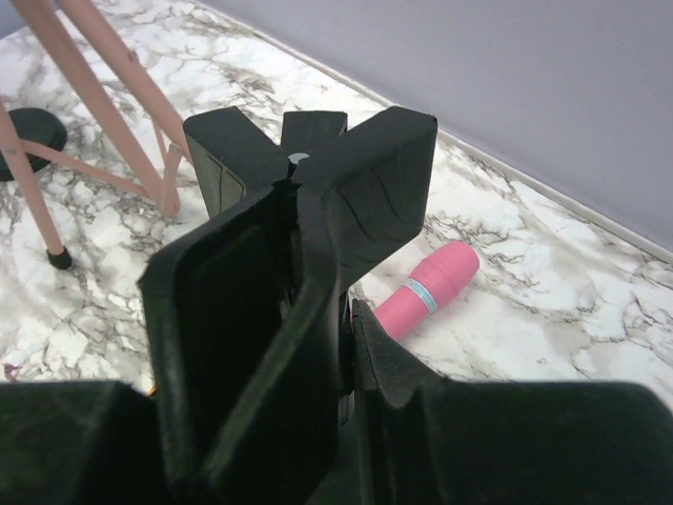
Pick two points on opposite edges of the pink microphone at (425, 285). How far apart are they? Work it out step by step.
Physical size ~ 4.1 cm
Endpoints: (413, 269), (441, 306)
Apparent size = sqrt((441 - 413)**2 + (306 - 269)**2) = 46 px
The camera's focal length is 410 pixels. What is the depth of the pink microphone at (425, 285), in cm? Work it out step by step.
Depth = focal length * physical size / apparent size = 410 * 4.1 / 46 = 36.5 cm
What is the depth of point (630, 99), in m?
0.353
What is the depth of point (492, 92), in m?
0.438
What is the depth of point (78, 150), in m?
0.518
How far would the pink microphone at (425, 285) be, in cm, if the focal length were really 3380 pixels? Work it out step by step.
Depth = focal length * physical size / apparent size = 3380 * 4.1 / 46 = 301.3 cm
